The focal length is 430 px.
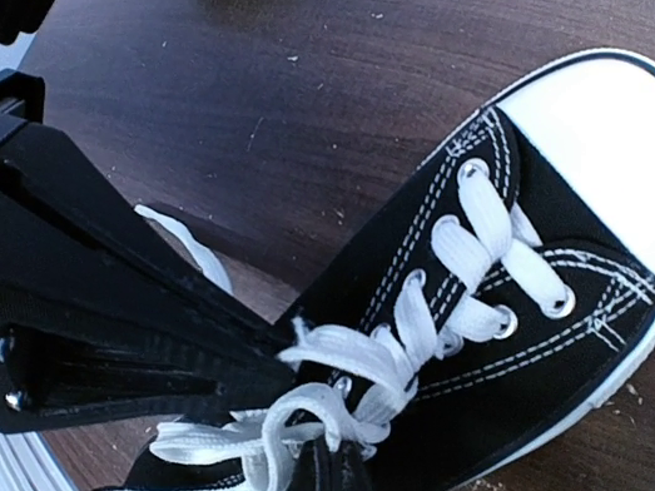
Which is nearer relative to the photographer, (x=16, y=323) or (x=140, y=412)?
(x=16, y=323)

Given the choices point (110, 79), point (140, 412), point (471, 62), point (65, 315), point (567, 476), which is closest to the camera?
point (65, 315)

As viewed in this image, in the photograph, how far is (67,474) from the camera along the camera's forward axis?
21.4 cm

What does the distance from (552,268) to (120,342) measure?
98 millimetres

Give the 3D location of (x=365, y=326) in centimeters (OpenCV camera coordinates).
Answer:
(1.0, 2.3, 11.7)

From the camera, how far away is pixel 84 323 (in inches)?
2.49

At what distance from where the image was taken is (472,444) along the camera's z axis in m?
0.10

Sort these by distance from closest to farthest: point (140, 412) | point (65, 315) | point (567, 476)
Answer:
point (65, 315) → point (140, 412) → point (567, 476)

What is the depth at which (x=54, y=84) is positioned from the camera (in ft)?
1.12

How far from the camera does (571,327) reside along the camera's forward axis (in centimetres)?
9.5

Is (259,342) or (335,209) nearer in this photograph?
(259,342)

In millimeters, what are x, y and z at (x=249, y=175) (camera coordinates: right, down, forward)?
(-36, -32, 193)

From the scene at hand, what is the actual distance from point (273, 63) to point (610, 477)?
231mm

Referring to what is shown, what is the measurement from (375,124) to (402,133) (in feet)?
0.04

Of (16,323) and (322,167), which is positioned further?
(322,167)

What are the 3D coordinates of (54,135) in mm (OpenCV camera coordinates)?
(-60, -23, 78)

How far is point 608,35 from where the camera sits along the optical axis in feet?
0.43

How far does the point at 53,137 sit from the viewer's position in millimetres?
77

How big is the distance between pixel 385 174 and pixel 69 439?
247 mm

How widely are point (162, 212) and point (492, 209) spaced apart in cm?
17.4

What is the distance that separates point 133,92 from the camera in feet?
0.85

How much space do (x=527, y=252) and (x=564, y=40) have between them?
104 millimetres

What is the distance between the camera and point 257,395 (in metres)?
0.09
